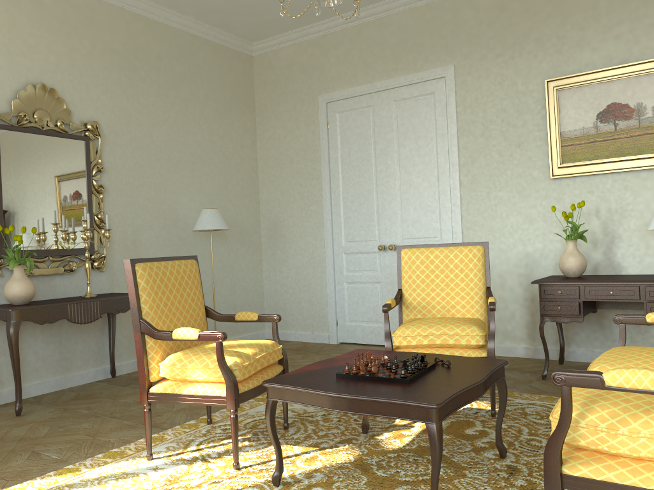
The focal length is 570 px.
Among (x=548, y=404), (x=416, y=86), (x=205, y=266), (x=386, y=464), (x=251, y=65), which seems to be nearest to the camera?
(x=386, y=464)

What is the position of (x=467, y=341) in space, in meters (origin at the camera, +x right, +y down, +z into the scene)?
(0.87, 0.60, 3.52)

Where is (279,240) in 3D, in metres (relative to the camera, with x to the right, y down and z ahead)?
(-0.57, -0.06, 6.82)

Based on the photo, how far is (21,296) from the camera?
4.19 metres

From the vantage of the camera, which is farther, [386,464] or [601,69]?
[601,69]

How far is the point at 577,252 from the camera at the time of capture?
451cm

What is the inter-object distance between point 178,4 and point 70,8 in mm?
1083

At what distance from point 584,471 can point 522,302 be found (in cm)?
366

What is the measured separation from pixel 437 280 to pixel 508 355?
168 centimetres

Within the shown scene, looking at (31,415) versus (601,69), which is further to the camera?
(601,69)

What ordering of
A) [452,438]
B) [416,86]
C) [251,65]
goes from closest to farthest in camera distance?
[452,438] < [416,86] < [251,65]

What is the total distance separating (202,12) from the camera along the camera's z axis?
5896 mm

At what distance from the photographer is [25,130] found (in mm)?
4575

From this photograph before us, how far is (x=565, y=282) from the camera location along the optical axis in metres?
4.23

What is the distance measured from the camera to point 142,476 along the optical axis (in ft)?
9.18

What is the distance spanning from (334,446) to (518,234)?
299 cm

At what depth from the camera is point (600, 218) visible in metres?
4.83

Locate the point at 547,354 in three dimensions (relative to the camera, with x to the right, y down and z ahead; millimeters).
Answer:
(1701, 844, 4367)

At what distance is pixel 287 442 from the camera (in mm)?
3207

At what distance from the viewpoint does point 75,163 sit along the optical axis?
4.93 m

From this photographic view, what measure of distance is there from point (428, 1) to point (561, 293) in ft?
10.5

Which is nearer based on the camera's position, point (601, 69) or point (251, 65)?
point (601, 69)

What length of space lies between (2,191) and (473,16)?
4.42 meters
